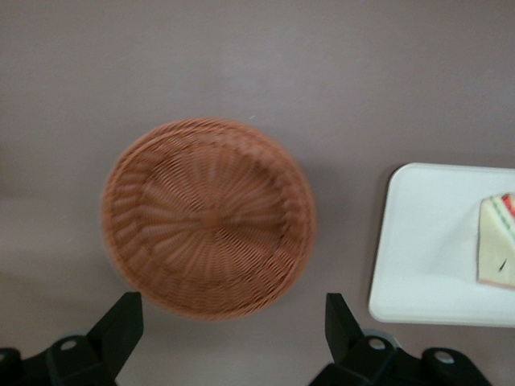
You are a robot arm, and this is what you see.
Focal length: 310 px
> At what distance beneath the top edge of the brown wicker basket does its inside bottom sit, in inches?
1.9 inches
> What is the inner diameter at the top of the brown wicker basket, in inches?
10.8 inches
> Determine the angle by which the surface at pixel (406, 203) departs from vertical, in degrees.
89 degrees
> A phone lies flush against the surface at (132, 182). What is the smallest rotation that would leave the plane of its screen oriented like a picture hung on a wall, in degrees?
32 degrees
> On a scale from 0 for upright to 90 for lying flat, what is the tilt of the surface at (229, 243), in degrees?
89 degrees
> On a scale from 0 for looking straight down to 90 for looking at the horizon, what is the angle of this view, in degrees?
14 degrees
